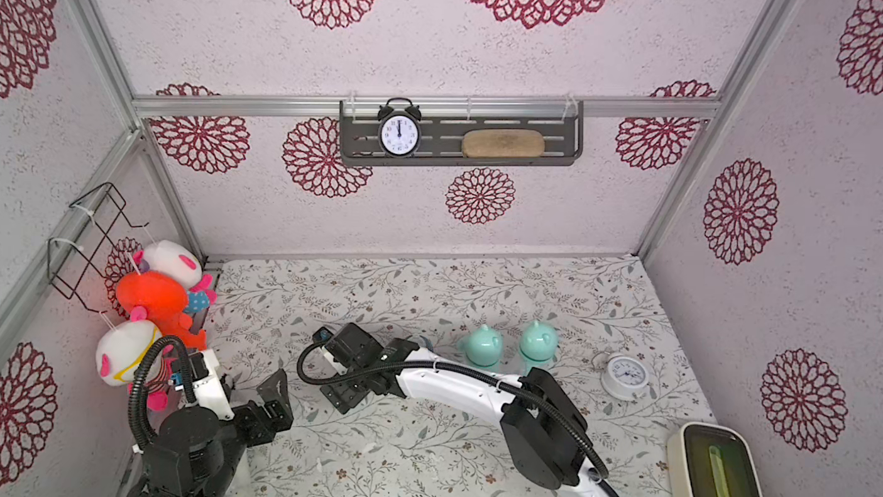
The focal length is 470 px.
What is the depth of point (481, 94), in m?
0.950
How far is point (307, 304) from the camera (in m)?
1.142
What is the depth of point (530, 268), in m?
1.224
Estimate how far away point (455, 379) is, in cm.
62.3
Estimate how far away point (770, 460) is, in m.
0.857
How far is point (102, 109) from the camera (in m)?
0.889
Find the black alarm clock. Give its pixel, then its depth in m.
(400, 132), 0.912 m
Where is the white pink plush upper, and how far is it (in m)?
(174, 260), 0.955 m
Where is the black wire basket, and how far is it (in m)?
(104, 204), 0.842 m
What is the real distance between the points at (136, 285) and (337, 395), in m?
0.445
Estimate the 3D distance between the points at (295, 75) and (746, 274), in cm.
97.1
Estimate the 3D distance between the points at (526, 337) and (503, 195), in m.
0.430
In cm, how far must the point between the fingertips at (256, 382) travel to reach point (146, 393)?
16.4
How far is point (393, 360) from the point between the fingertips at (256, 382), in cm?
20.2
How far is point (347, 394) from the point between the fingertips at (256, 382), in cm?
20.3
